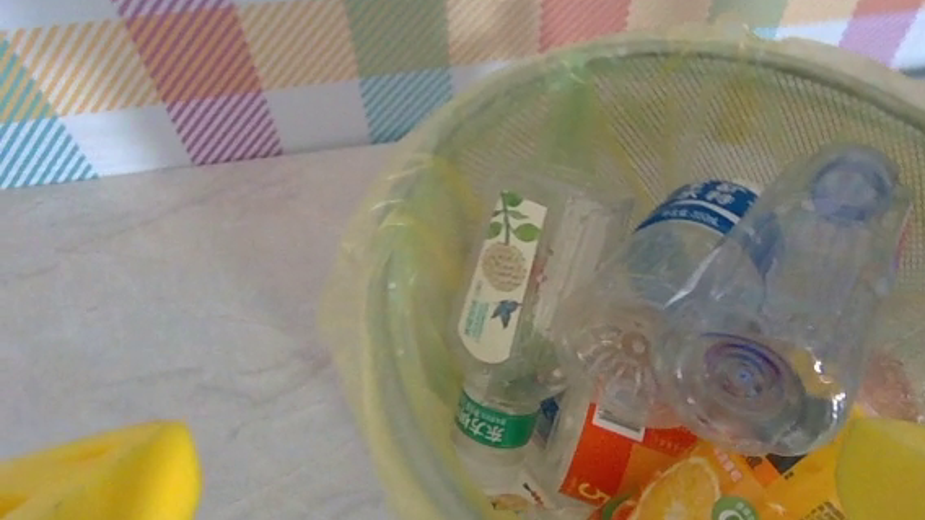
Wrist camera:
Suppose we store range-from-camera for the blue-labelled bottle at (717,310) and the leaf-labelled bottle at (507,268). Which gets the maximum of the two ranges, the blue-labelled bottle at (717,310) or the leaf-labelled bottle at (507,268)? the leaf-labelled bottle
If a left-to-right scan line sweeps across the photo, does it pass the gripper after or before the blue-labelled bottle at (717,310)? before
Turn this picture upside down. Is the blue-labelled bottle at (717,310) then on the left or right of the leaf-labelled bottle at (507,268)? left
